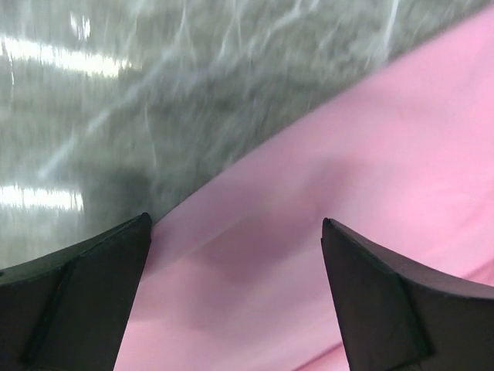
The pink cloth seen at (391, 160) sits 101 millimetres from the gripper's fingertips.
